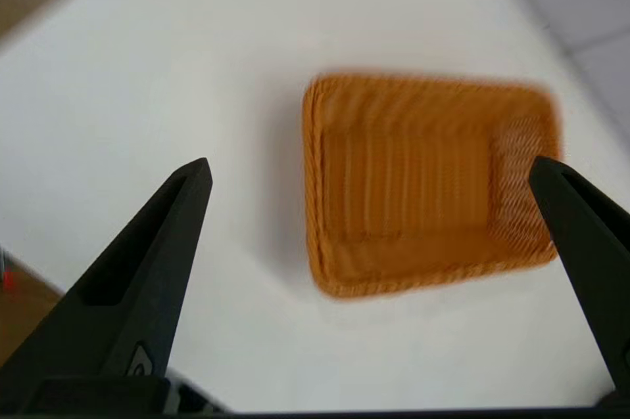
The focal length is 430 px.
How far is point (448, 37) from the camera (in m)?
0.529
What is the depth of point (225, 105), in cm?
41.4
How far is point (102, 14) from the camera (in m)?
0.369
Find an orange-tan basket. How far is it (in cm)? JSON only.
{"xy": [424, 182], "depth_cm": 50.9}
